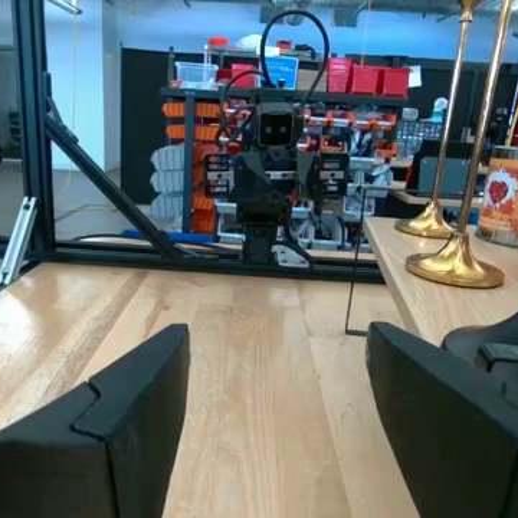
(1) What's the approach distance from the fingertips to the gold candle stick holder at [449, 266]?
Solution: 210 millimetres forward.
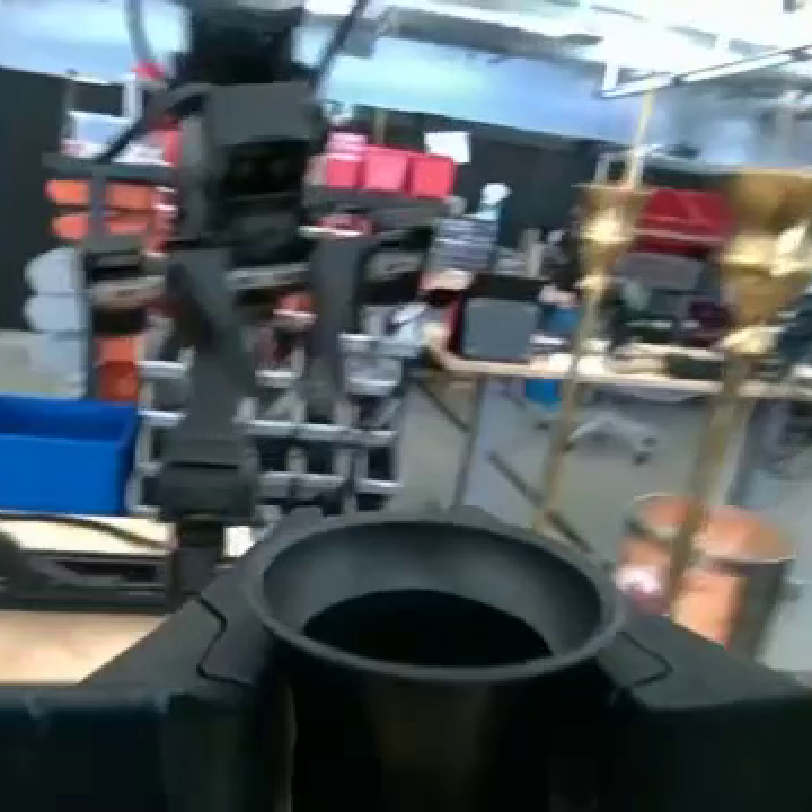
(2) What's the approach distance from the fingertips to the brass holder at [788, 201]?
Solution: 94 millimetres forward.
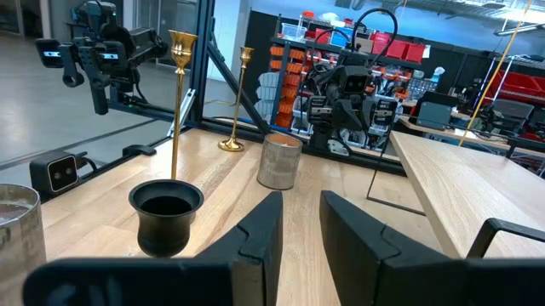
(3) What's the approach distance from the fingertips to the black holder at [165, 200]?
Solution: 28 millimetres forward.
